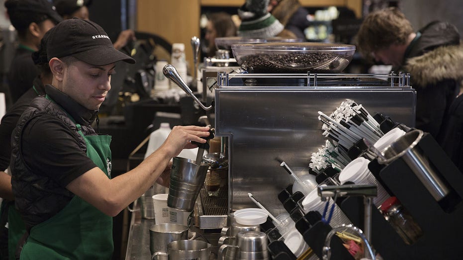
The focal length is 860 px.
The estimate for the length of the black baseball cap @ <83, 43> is 0.25 m.
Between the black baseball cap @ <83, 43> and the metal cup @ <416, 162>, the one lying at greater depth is the black baseball cap.
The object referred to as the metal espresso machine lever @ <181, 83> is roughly 0.18 m long.
